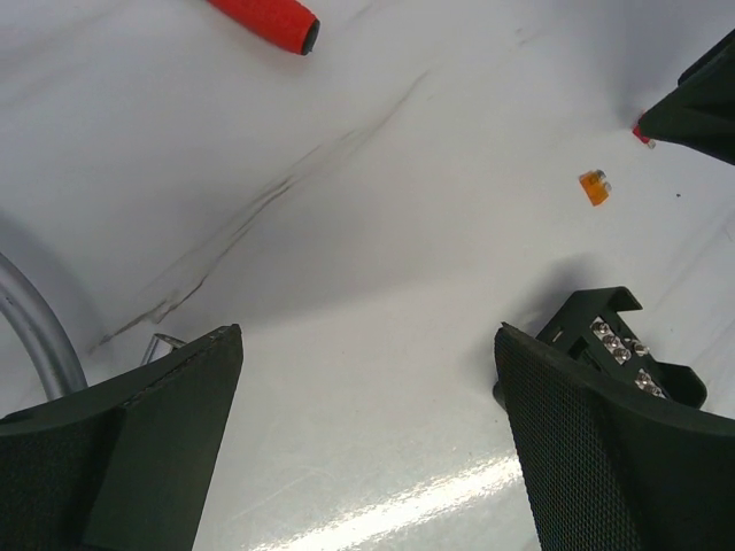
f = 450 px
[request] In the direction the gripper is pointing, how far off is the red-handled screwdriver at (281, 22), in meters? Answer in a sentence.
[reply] In the gripper's forward direction, the gap from the tips to the red-handled screwdriver at (281, 22) measures 0.150 meters.
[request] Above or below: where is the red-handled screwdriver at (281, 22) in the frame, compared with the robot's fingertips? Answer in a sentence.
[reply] In the frame, the red-handled screwdriver at (281, 22) is above the robot's fingertips.
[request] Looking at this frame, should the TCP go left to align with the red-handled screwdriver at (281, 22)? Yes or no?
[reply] yes
